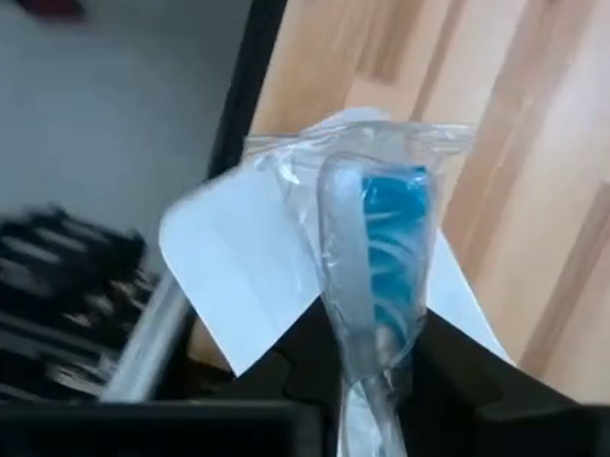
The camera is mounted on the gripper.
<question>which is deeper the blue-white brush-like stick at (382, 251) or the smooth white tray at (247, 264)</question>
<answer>That's the smooth white tray.</answer>
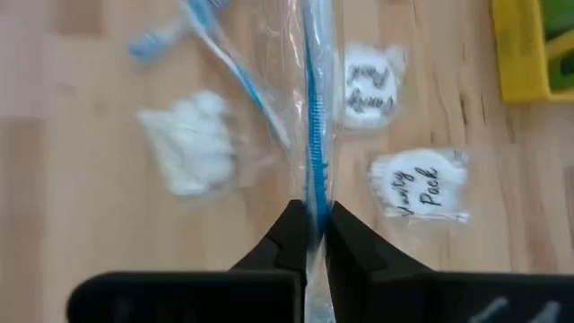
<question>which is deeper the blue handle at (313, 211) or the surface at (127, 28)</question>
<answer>That's the surface at (127, 28).</answer>
